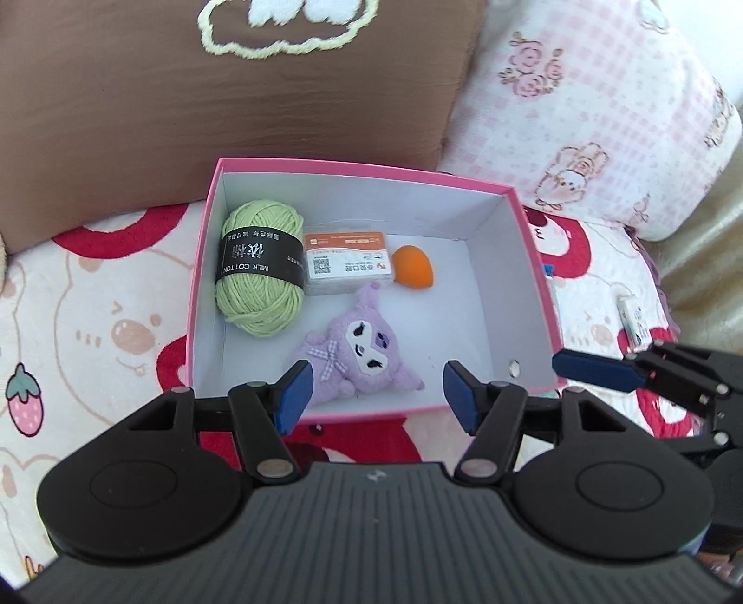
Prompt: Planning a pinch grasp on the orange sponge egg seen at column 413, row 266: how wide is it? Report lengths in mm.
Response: About 41 mm across.

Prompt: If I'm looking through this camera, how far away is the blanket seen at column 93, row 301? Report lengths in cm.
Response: 27.1 cm from the camera.

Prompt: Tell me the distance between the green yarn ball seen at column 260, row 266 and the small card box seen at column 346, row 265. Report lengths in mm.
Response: My estimate is 89 mm.

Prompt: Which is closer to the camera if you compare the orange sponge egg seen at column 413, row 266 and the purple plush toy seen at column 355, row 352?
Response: The purple plush toy sits closer.

